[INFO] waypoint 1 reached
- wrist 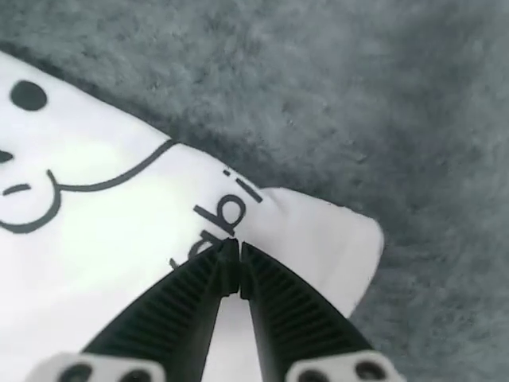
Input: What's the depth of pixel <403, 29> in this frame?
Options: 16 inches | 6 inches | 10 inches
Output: 6 inches
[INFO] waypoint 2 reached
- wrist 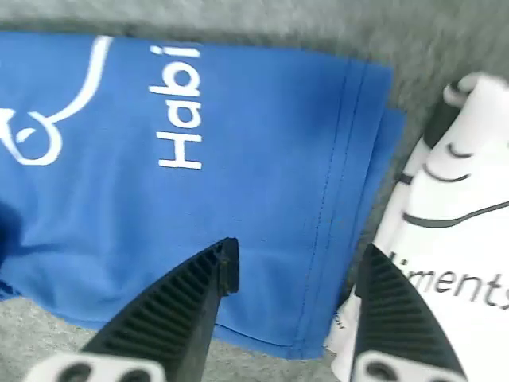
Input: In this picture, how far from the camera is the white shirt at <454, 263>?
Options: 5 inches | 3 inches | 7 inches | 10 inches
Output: 7 inches
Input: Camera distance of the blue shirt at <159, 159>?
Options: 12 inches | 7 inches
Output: 7 inches
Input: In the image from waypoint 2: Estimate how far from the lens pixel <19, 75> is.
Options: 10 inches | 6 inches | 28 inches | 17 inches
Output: 6 inches
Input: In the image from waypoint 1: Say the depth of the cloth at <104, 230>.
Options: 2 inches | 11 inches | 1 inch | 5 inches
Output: 5 inches
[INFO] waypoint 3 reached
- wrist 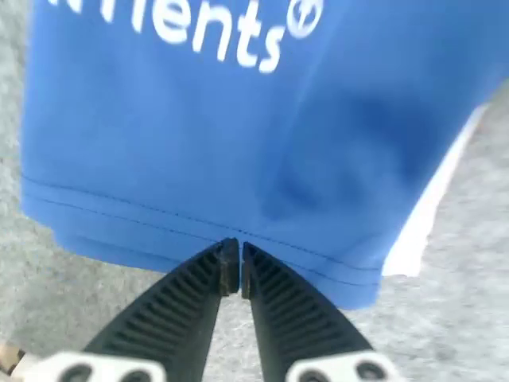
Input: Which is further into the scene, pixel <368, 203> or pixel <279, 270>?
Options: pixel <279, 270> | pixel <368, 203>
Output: pixel <368, 203>
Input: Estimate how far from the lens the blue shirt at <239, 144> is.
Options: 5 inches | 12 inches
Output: 5 inches
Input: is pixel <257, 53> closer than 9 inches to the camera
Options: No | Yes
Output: Yes
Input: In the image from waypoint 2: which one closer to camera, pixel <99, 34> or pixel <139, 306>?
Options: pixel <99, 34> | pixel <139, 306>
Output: pixel <139, 306>
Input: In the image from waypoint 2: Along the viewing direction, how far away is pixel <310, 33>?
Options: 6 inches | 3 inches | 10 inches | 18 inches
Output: 6 inches
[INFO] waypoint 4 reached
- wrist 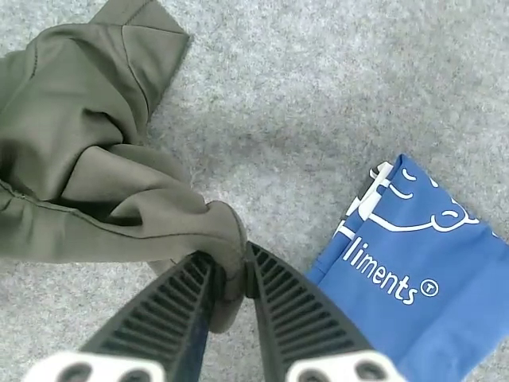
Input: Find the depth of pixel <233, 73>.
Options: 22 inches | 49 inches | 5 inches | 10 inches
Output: 10 inches
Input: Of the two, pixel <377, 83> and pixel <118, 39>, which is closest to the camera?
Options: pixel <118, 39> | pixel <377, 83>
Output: pixel <118, 39>
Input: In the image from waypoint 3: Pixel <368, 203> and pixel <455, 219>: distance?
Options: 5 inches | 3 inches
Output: 3 inches
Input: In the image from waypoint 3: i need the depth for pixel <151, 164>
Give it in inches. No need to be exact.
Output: 5 inches.
